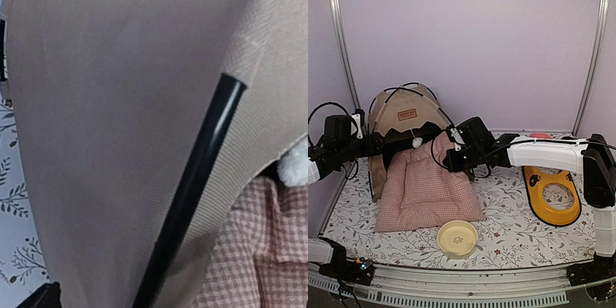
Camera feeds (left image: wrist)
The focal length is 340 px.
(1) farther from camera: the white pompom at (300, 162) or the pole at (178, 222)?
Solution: the white pompom
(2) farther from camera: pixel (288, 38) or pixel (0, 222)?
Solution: pixel (0, 222)
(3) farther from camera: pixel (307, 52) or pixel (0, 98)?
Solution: pixel (0, 98)
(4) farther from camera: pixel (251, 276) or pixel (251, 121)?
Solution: pixel (251, 276)
